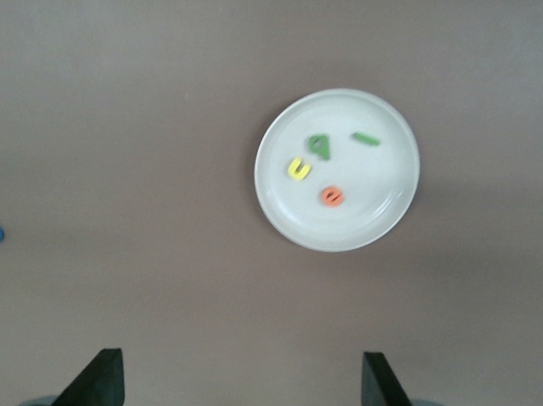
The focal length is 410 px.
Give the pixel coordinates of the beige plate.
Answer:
(375, 185)

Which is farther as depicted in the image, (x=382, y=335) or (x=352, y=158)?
(x=382, y=335)

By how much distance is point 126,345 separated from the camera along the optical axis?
0.586 metres

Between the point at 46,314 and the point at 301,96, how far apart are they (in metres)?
0.468

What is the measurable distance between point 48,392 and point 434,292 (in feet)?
1.947

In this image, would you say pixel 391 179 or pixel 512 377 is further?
pixel 512 377

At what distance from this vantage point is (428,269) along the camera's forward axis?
543 millimetres

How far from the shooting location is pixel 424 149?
503 mm

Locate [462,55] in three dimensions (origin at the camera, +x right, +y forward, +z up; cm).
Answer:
(22.4, 47.5, 17.2)

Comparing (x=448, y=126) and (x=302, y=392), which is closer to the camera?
(x=448, y=126)

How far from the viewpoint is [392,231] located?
531mm

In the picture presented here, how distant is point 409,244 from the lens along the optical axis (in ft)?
1.755

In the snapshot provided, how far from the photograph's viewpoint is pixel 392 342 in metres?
0.574

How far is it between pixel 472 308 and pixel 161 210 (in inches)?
17.50

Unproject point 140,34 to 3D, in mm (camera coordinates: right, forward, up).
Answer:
(-152, 476, 198)

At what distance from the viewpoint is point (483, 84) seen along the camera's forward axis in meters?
0.483

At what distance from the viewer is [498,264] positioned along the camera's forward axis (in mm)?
539

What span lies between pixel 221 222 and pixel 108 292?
193 mm
